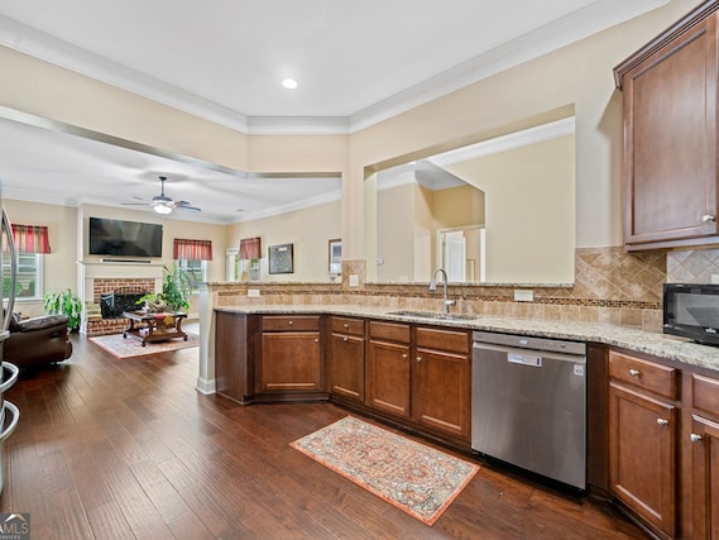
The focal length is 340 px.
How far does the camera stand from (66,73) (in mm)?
2600

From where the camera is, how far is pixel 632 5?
2.17m

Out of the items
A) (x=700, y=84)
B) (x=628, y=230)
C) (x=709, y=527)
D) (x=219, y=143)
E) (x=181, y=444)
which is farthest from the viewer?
(x=219, y=143)

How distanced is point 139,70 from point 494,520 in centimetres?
410

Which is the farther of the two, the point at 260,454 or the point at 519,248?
the point at 519,248

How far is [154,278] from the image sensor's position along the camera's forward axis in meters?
7.84

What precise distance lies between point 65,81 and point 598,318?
4.29 m

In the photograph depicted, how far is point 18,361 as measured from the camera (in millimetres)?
3816

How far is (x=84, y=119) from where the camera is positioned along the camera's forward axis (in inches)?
105

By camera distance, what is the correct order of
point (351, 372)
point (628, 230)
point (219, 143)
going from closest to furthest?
point (628, 230), point (351, 372), point (219, 143)

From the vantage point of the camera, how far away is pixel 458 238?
554 centimetres

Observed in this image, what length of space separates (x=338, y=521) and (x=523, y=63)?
3.27 meters

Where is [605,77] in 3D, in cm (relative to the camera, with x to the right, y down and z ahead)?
(163, -127, 227)

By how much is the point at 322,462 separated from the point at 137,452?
50.9 inches

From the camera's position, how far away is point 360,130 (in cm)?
369

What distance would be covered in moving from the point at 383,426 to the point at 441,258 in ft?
10.7

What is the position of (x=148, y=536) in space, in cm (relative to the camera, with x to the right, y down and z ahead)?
(-98, 124, 155)

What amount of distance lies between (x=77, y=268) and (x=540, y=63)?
882 centimetres

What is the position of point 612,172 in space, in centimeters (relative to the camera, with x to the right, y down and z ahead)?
(165, -64, 225)

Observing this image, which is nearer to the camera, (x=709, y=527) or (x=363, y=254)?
(x=709, y=527)

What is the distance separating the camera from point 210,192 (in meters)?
6.66

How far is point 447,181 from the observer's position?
5.33 meters

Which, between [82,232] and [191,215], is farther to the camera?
[191,215]
